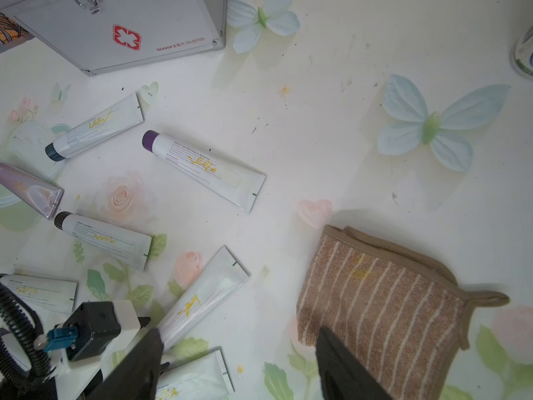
Given the dark purple cap at pixel (x=149, y=136), is the striped cloth at pixel (x=385, y=295) left or right of it in the image? Return JSON. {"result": "right"}
If you start at the white toothpaste tube at pixel (x=234, y=181) and move toward the striped cloth at pixel (x=385, y=295) in the picture, do you go down or up? Return JSON. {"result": "down"}
Moving the white toothpaste tube at pixel (x=234, y=181) horizontally to reach the dark purple cap at pixel (x=149, y=136): right or left? Return JSON. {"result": "left"}
In the frame, which way do you look from the dark purple cap at pixel (x=149, y=136) to find the striped cloth at pixel (x=385, y=295): down or up? Return JSON. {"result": "down"}
